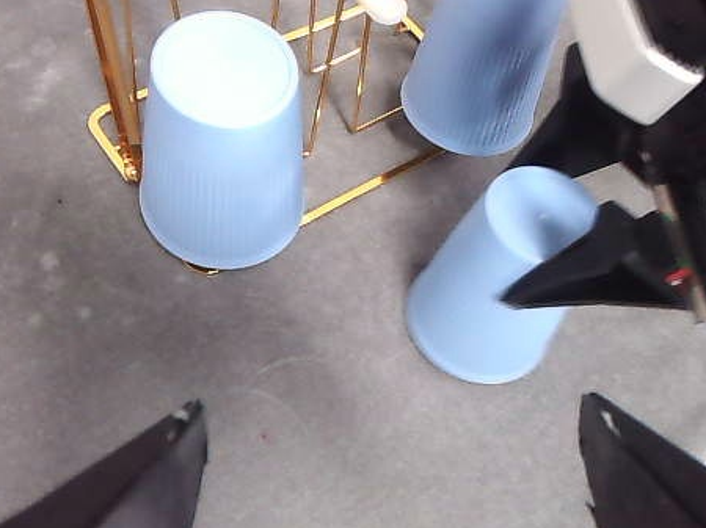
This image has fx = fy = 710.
Determine how far the end effector tips are from the blue cup seen at <471, 86>. Use millimetres. 287 millimeters
